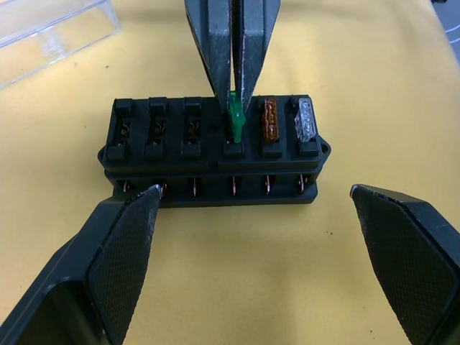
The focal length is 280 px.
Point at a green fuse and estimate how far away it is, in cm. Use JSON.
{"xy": [237, 114], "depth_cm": 10.8}
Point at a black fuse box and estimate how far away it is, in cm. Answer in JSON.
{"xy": [173, 143], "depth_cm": 11.6}
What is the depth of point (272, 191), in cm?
12.5
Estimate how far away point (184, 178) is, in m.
0.117
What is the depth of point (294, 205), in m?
0.135
